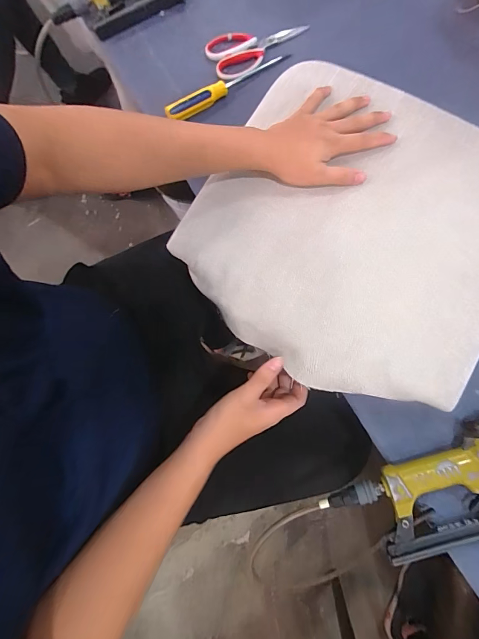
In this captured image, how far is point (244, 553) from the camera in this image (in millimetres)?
1221

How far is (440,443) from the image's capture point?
0.446 meters

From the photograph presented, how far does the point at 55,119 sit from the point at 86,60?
1331 mm

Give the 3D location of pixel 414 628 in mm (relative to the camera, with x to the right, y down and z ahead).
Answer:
(539, 921, 1062)

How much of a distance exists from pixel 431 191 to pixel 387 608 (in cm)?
133.7

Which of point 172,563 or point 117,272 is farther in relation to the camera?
point 172,563

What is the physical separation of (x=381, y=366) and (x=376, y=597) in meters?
1.171

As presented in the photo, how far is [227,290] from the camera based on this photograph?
0.432m

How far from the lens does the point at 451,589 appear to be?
3.537ft

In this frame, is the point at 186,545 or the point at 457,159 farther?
the point at 186,545

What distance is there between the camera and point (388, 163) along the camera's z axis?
1.379 feet

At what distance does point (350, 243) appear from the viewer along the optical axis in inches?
16.44

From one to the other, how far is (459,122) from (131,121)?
457mm

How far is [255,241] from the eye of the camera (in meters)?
0.435

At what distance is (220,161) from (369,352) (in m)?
0.308

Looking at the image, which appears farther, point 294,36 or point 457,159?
point 294,36

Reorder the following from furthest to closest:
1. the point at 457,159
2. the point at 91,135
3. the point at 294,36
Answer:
the point at 294,36, the point at 457,159, the point at 91,135

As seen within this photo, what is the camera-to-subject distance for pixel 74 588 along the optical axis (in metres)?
0.358

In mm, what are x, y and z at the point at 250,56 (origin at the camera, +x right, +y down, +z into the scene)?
(21, -484, 542)

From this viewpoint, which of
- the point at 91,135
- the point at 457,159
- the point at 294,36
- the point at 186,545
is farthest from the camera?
the point at 186,545

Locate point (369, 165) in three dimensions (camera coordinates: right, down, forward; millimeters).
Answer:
(186, -220, 422)

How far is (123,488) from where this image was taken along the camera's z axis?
0.417m

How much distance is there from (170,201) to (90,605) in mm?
935
